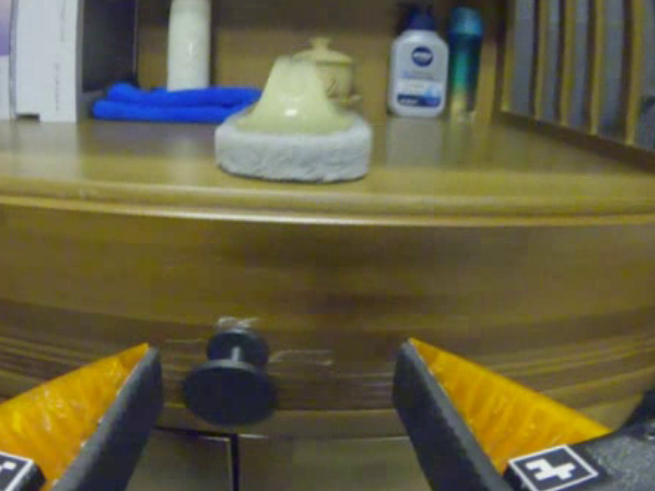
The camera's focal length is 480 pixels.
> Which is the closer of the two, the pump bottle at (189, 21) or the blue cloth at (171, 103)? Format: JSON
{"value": "blue cloth"}
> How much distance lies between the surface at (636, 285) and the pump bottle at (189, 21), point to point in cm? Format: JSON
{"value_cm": 45.9}
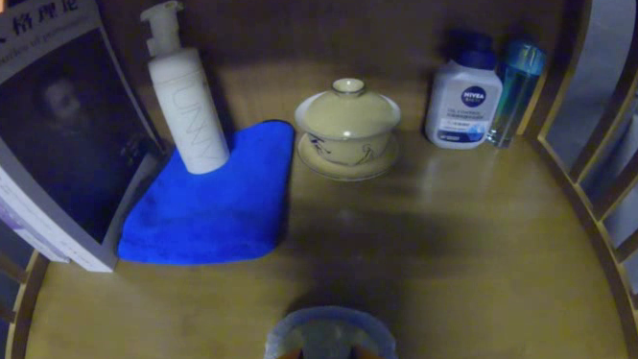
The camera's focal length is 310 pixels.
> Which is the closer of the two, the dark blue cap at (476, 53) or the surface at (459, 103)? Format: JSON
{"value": "dark blue cap at (476, 53)"}
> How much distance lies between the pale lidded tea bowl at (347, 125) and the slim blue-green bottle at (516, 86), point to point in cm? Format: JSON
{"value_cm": 17.3}
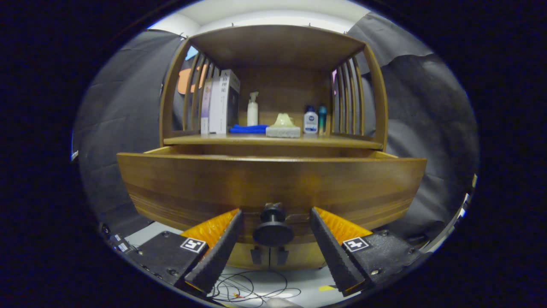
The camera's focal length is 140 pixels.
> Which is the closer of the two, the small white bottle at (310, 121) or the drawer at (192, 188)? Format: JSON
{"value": "drawer"}
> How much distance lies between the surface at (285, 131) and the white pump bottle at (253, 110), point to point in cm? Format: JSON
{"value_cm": 32.3}
